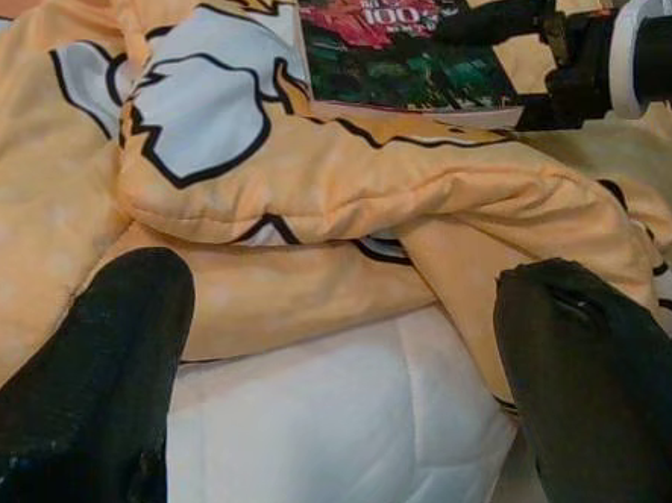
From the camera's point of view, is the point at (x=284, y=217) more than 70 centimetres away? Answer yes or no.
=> No.
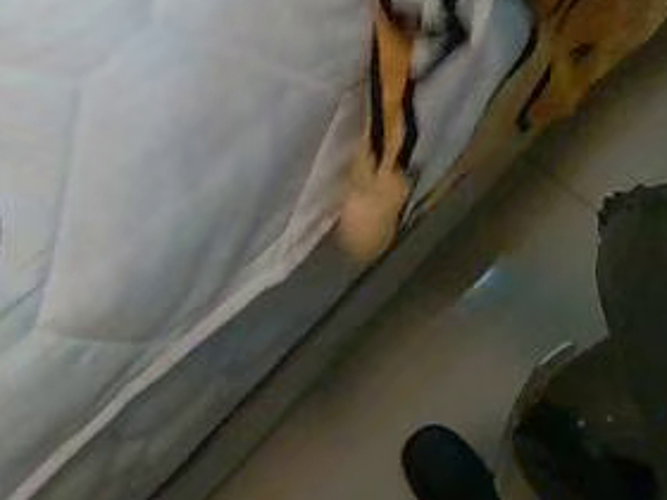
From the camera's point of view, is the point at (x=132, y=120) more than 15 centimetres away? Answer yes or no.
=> Yes.
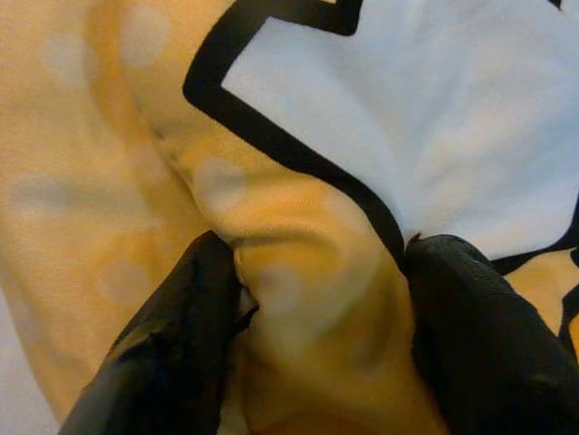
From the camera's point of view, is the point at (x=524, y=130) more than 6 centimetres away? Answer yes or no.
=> Yes.
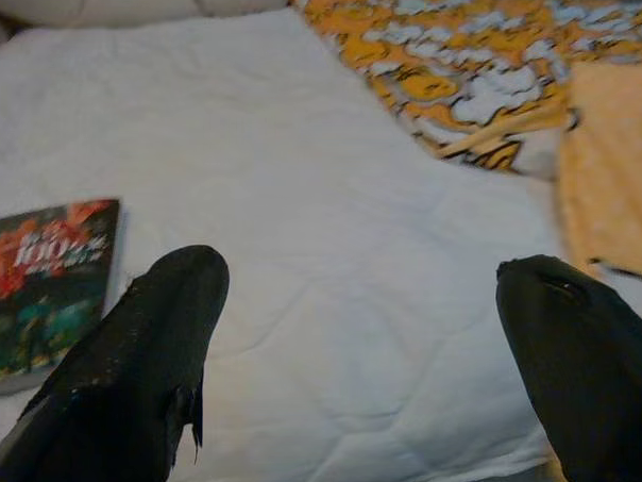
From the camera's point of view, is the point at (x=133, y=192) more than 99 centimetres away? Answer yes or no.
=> No.
